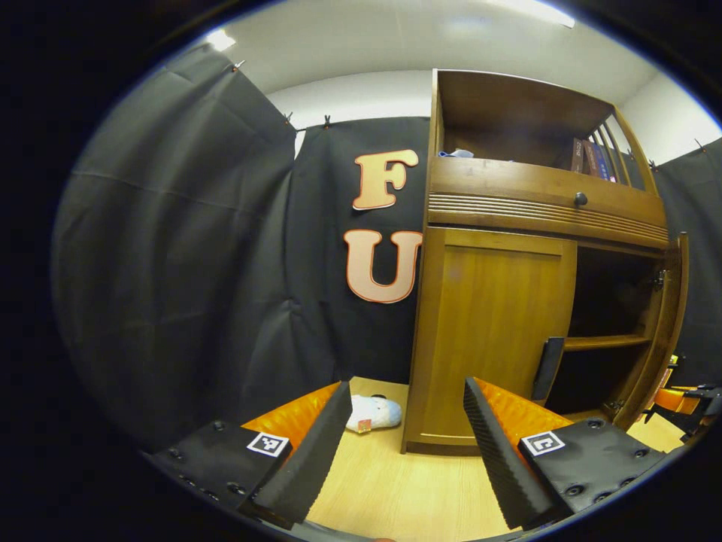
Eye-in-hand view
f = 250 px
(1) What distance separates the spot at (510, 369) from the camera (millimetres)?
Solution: Somewhere near 333 millimeters.
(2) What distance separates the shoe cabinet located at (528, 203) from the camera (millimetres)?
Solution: Somewhere near 323 millimeters.
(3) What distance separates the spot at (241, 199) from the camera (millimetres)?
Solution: Somewhere near 824 millimeters.
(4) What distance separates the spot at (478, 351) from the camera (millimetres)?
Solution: Somewhere near 355 millimeters.
